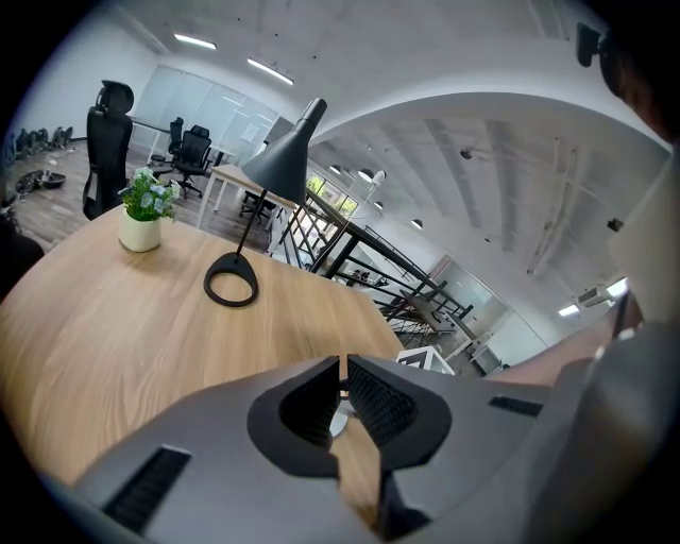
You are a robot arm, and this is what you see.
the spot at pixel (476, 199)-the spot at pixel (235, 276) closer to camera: the spot at pixel (235, 276)
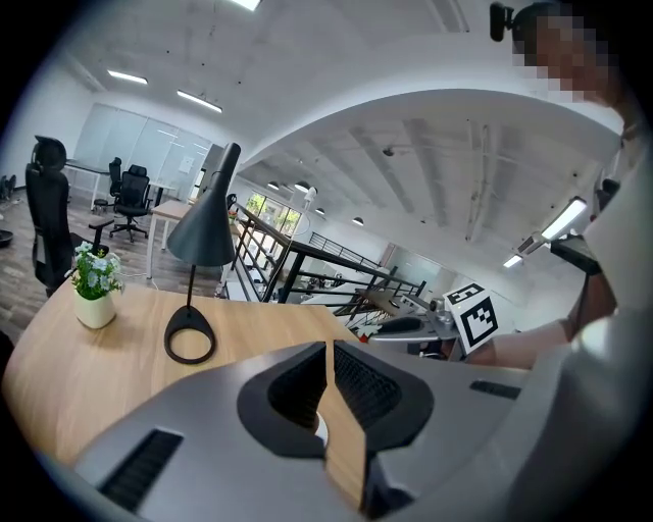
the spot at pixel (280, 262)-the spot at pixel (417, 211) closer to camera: the spot at pixel (280, 262)
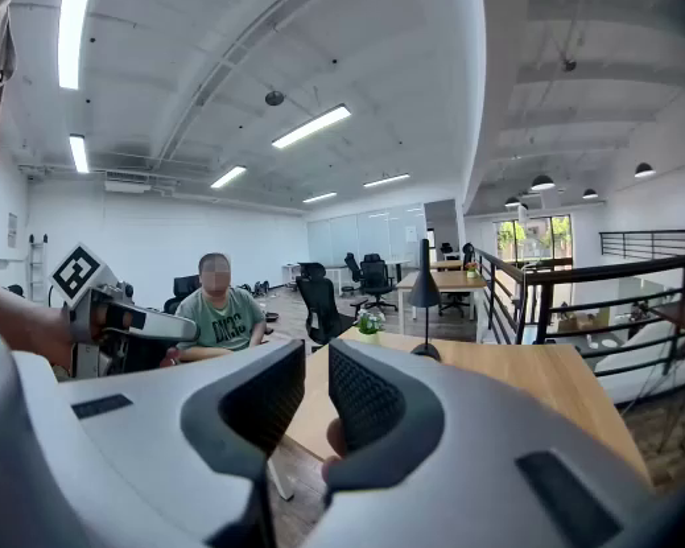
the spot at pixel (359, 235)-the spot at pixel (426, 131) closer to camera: the spot at pixel (426, 131)
